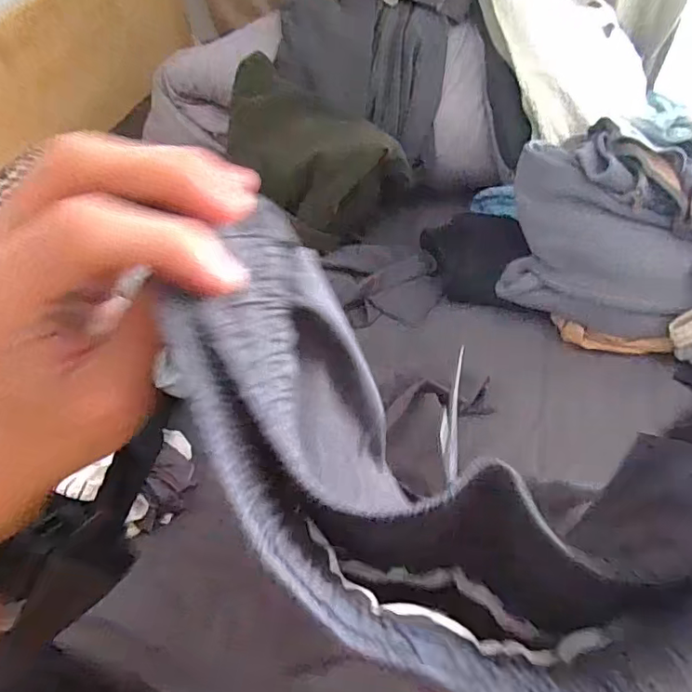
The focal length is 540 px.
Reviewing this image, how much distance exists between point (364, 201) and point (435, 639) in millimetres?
989

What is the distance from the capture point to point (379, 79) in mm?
1129

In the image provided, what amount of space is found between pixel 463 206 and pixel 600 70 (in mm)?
416

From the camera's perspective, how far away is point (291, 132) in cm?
103.6

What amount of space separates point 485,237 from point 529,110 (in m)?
0.272

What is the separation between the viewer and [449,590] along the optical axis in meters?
0.226

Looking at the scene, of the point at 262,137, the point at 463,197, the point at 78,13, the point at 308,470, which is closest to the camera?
the point at 308,470

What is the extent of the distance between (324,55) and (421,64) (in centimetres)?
20.8

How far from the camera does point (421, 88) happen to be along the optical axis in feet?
3.683

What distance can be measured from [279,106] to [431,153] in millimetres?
341

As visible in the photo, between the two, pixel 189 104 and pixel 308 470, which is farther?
pixel 189 104

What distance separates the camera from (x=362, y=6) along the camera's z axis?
1174 mm

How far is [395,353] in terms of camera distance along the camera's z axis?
1.009 metres

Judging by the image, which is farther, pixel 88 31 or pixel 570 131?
pixel 88 31

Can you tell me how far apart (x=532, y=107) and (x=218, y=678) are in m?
1.120

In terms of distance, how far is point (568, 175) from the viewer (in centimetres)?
90.8

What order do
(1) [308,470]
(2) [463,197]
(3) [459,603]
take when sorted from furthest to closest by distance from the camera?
(2) [463,197]
(1) [308,470]
(3) [459,603]

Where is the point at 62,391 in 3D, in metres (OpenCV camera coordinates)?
(-0.093, 0.015, 0.177)

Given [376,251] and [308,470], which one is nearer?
[308,470]

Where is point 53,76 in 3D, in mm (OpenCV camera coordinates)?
(-719, -661, 1325)

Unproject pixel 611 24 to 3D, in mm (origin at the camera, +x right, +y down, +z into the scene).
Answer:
(613, -742, 1246)

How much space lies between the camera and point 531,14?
3.827 feet

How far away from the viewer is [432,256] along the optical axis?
3.676ft
